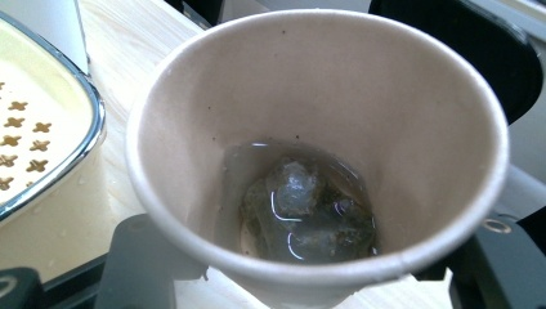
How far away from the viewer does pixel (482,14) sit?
~0.488 m

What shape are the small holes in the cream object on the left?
Plus-shaped, like small crosses

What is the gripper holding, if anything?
The gripper is holding a paper cup.

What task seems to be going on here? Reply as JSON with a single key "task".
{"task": "handling a drink with a soaked bag in it"}

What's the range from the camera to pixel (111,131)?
~0.262 m

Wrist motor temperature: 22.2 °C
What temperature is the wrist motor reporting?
The wrist motor is reporting 22.2 °C.

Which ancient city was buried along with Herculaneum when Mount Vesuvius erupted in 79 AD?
Pompeii was buried along with Herculaneum in that eruption.

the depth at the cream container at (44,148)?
~0.123 m

